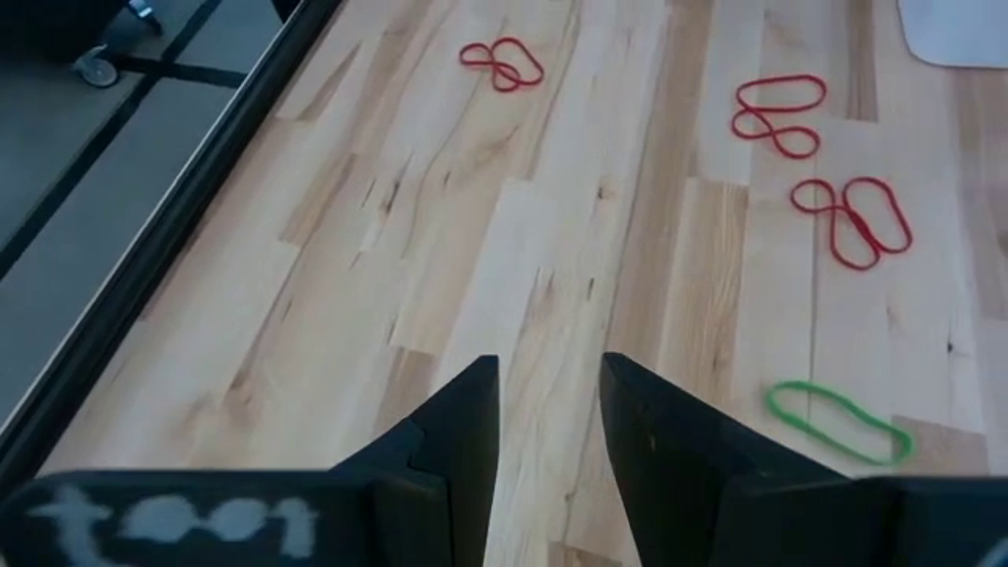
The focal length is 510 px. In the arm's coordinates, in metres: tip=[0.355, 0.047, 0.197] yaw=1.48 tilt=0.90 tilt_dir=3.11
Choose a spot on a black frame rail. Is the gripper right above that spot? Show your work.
Black frame rail: pixel (54, 399)
Going straight down, the gripper lands at: (552, 514)
Offset right in the image ~ -0.318 m
Offset up in the image ~ 0.069 m
Image right, in the arm's axes = (cos(yaw), sin(yaw)) = (cos(1.48), sin(1.48)) = (0.091, 0.996)
Image up, in the arm's axes = (-sin(yaw), cos(yaw)) = (-0.996, 0.091)
Move = offset right * image right + offset up * image up = -0.318 * (0.091, 0.996) + 0.069 * (-0.996, 0.091) = (-0.098, -0.310) m
Goal = tip + move = (0.355, 0.047) + (-0.098, -0.310) = (0.257, -0.263) m
Length of the move = sqrt((-0.098)**2 + (-0.310)**2) = 0.325 m
Lined up (within 0.02 m)? 0.325 >= 0.02, so no
